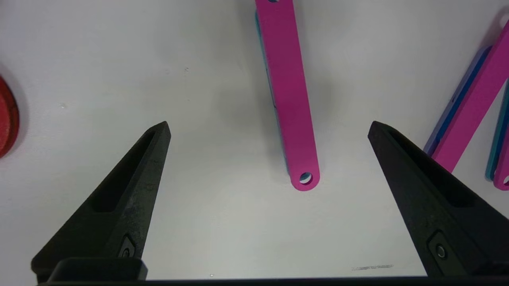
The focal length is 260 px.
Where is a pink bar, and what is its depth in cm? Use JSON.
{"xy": [276, 14], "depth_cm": 14.1}
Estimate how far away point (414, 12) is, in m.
0.163
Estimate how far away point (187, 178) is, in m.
0.173
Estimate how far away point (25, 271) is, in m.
0.175
